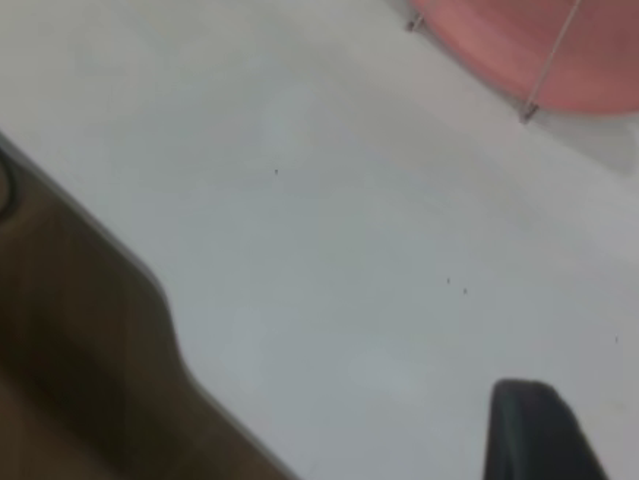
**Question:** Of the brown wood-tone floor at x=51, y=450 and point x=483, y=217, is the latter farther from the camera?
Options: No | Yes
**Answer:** No

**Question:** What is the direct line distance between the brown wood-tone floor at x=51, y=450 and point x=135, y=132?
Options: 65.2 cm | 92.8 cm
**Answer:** 92.8 cm

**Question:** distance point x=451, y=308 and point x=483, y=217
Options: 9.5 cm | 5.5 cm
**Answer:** 5.5 cm

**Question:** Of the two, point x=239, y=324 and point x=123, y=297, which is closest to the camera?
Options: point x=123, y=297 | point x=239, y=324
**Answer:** point x=239, y=324

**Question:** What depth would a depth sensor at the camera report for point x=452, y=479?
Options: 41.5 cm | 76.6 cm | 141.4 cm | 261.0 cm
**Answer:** 41.5 cm

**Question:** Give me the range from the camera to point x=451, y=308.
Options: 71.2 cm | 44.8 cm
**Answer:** 44.8 cm

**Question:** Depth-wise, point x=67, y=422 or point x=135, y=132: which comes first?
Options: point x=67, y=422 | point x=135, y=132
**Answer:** point x=135, y=132

